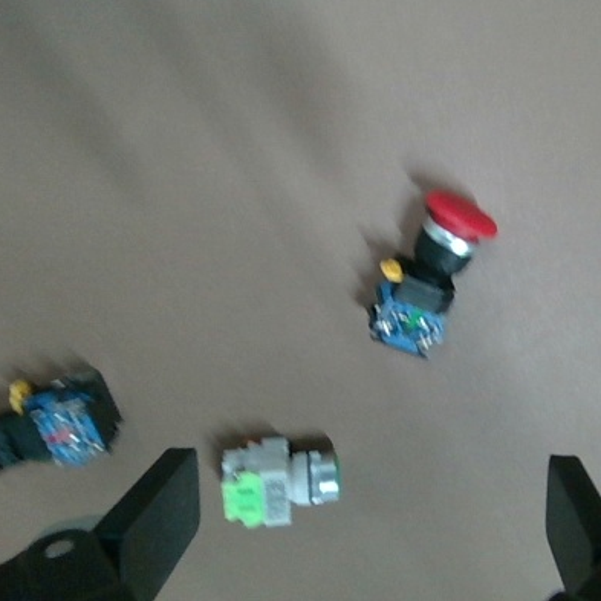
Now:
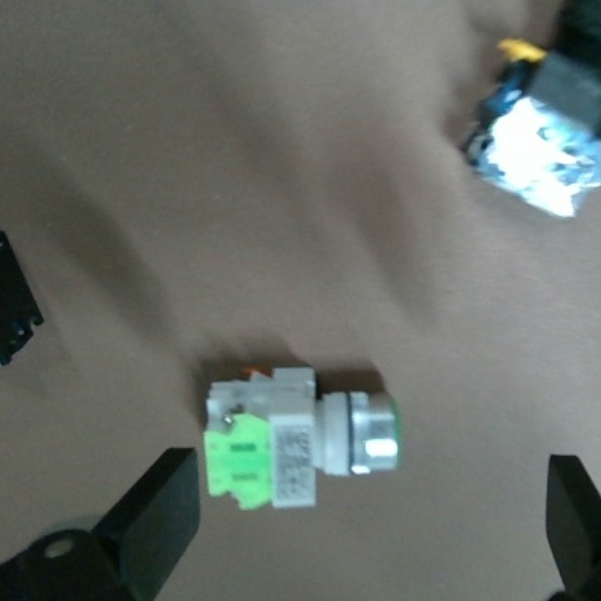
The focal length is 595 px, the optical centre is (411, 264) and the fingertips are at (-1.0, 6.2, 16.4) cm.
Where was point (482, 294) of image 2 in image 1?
[384, 397]
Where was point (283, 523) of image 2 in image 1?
[273, 536]
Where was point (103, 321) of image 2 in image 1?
[159, 420]
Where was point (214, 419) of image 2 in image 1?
[227, 474]
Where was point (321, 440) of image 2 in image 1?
[291, 483]
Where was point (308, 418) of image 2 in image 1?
[283, 472]
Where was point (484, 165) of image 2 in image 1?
[375, 329]
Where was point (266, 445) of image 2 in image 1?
[259, 489]
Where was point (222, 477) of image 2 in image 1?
[233, 509]
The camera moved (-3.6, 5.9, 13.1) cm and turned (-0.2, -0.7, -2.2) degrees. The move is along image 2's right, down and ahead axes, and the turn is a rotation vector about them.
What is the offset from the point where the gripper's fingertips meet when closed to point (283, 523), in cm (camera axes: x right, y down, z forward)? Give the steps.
Same point in image 1: (273, 536)
Lens distortion: small, but the shift is too small to rely on once the turn is undone
Depth by eye ≈ 23.4 cm
Right of the camera = (x - centre x) · depth / focal length = (283 - 411) · 23.4 / 595 = -5.0 cm
Down from the camera = (y - centre y) · depth / focal length = (523 - 264) · 23.4 / 595 = 10.2 cm
Offset = (right, down, depth) - fingertips = (-5.0, 10.2, 23.4) - (-1.0, 6.2, 16.4) = (-4.0, 4.0, 7.0) cm
Between the fingers? no
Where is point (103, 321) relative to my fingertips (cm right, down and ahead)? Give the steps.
Same point in image 1: (159, 420)
Lens distortion: small
Without the rotation = (159, 420) rotated by (0.2, 0.7, 2.2) degrees = (162, 407)
Disparity in y = 407 - 321 = 86 px
Pixels from centre = 407 - 264 = 143 px
Depth = (focal length · move down - pixels from centre · move ahead) / disparity = (595 · 5.9 - 143 · 13.1) / 86 = (3510.5 - 1873.3) / 86 = 1637.2 / 86 = 19.0 cm
Right of the camera = (x - centre x) · depth / focal length = (103 - 411) · 19.0 / 595 = -9.8 cm
Down from the camera = (y - centre y) · depth / focal length = (321 - 264) · 19.0 / 595 = 1.8 cm
Offset = (right, down, depth) - fingertips = (-9.8, 1.8, 19.0) - (-1.0, 6.2, 16.4) = (-8.8, -4.4, 2.6) cm
Between the fingers? no
